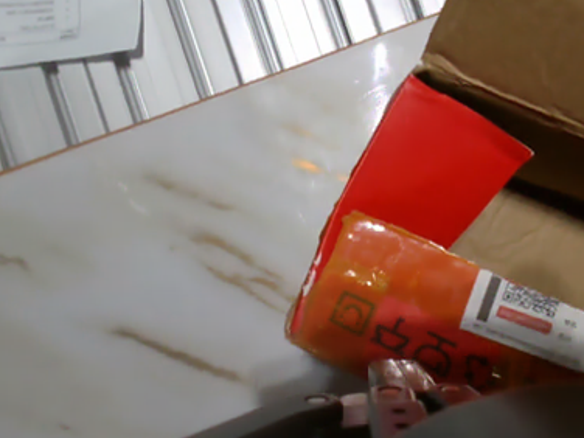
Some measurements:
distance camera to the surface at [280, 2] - 43 cm
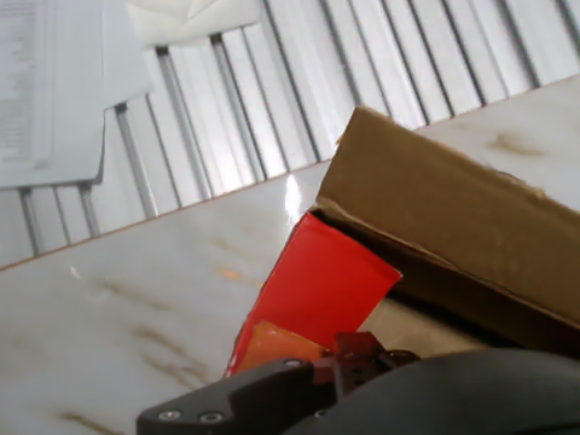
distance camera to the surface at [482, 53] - 44 cm
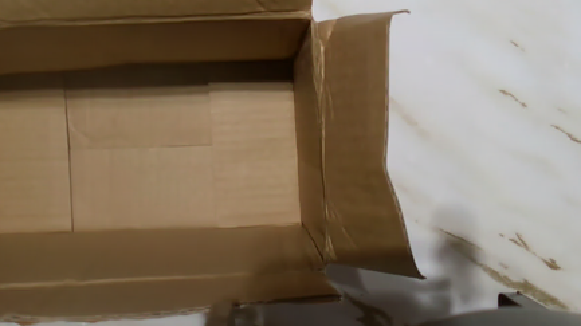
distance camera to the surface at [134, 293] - 25 cm
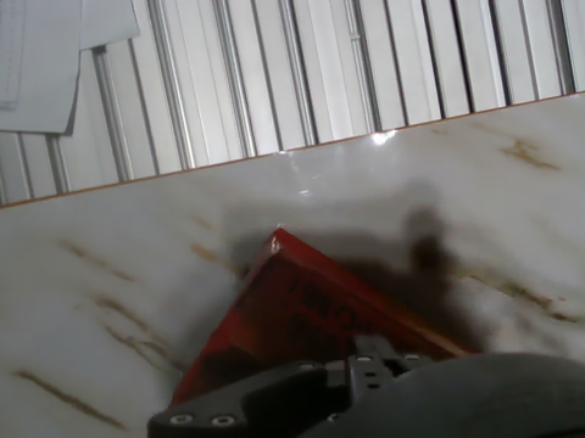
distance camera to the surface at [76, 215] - 38 cm
